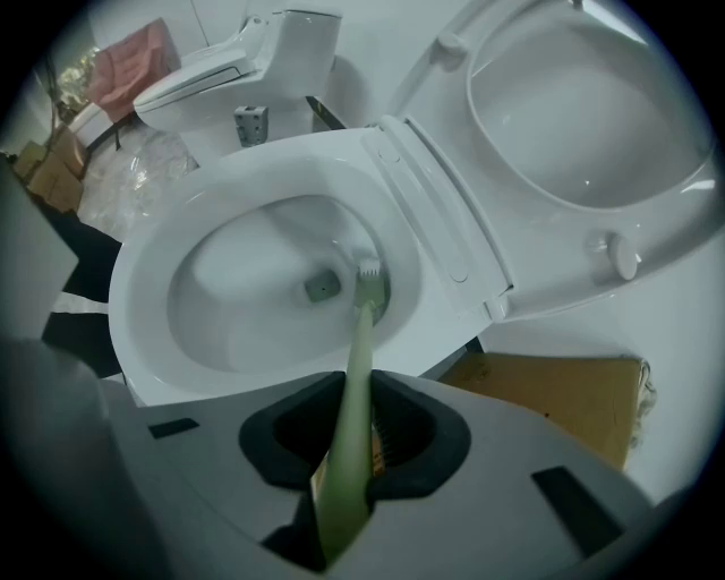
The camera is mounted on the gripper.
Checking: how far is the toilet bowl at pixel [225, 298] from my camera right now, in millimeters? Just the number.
272
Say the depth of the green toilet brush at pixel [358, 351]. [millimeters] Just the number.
120
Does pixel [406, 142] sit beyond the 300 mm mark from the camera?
No
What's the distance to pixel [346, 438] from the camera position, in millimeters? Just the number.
75
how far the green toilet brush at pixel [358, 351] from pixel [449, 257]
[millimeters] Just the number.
155
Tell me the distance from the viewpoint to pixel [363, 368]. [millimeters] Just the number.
108
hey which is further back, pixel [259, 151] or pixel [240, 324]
pixel [240, 324]
